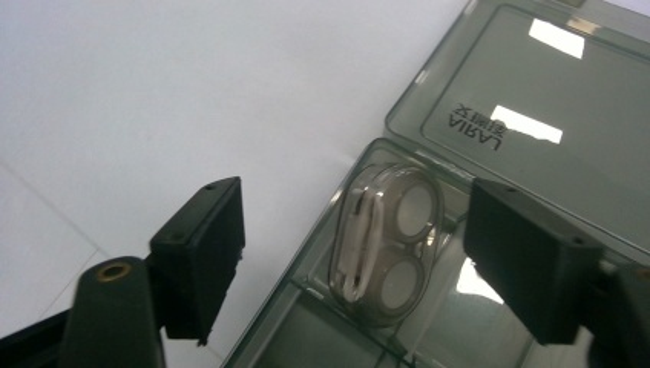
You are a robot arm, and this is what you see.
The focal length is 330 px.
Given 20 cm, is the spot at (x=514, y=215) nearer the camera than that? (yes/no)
Yes
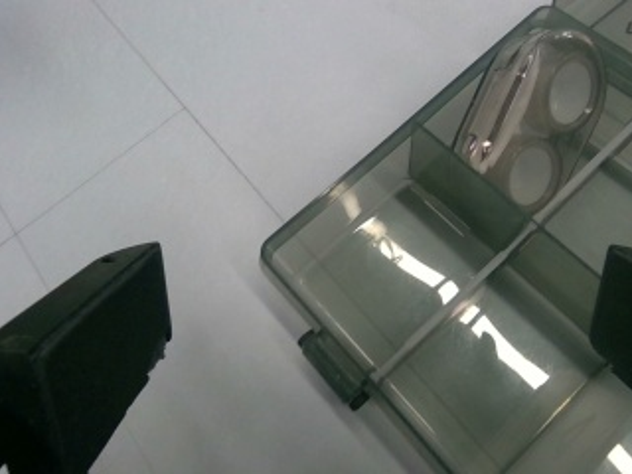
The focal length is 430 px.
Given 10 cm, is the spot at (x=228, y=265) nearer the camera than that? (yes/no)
No
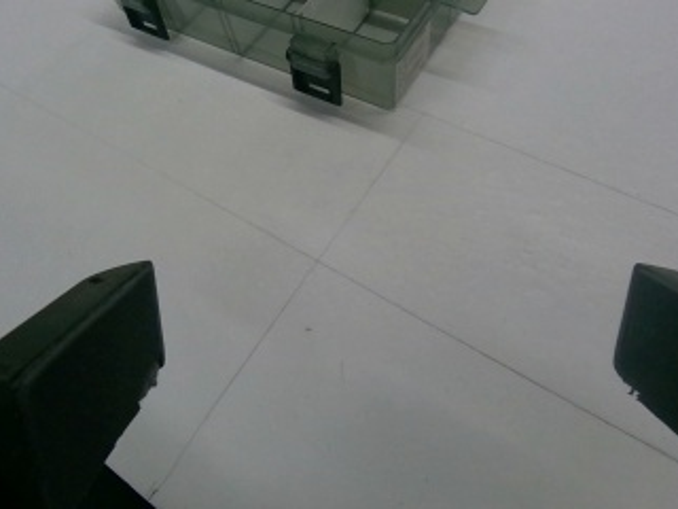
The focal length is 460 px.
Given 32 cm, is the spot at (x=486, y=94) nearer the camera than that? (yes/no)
Yes
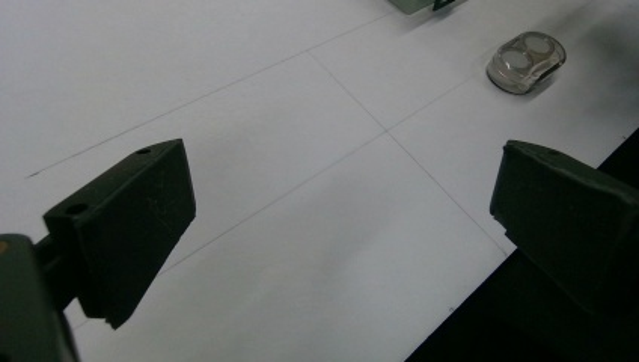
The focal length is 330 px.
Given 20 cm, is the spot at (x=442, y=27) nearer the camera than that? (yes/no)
No
